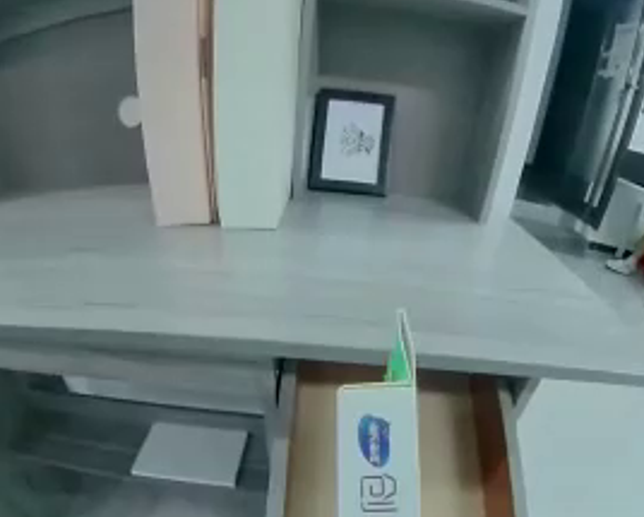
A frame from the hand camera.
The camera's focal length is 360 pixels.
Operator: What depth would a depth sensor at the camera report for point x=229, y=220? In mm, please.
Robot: 384 mm
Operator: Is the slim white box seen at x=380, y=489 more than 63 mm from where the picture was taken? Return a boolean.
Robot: true
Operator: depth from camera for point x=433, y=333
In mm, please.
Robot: 221 mm
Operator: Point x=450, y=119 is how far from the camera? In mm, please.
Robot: 561 mm
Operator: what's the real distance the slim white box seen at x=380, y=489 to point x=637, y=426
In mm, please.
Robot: 1620 mm
